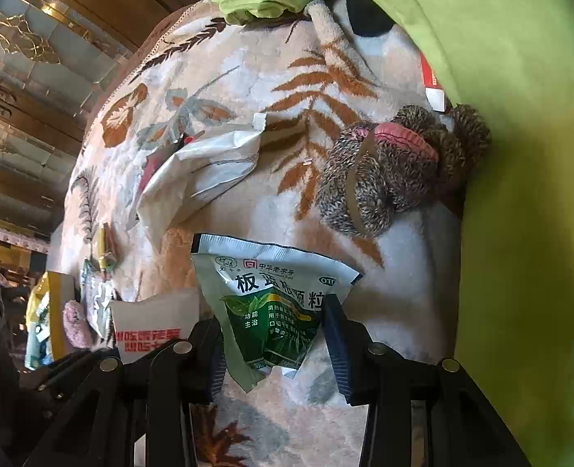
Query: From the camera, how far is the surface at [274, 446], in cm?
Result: 11.4 cm.
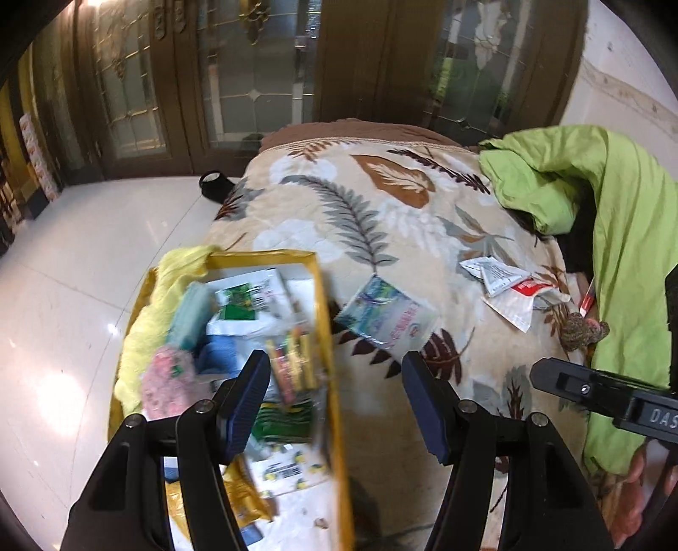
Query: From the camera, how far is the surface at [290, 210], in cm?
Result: 33.4 cm.
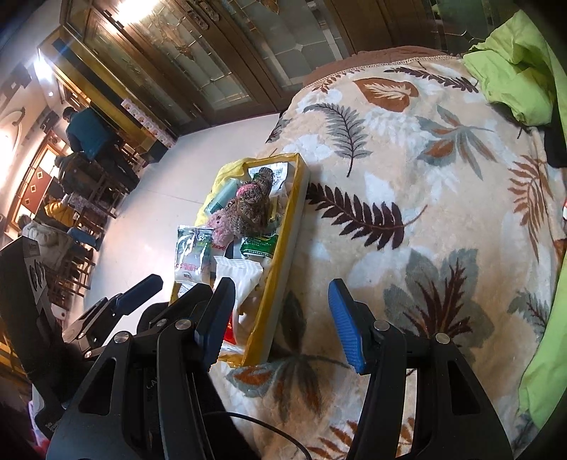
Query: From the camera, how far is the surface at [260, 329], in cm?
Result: 21.5 cm.
